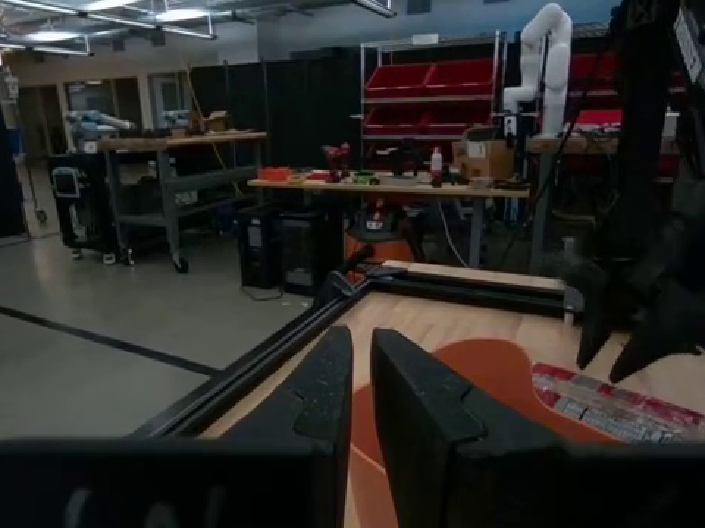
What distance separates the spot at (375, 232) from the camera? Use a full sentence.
Along the camera's viewing axis, the spot at (375, 232) is 2.83 m out.

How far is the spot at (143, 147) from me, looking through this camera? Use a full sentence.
In this image, the depth of the spot at (143, 147) is roughly 3.14 m.

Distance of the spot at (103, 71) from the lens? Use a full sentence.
The spot at (103, 71) appears at a camera distance of 4.93 m.

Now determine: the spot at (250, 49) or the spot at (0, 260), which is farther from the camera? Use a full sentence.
Comparing how far the spot at (250, 49) and the spot at (0, 260) are from the camera, the farther is the spot at (250, 49).

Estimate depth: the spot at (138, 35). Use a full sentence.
Looking through the camera, the spot at (138, 35) is about 4.94 m away.

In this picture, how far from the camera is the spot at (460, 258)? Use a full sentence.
The estimated depth of the spot at (460, 258) from the camera is 2.91 m.

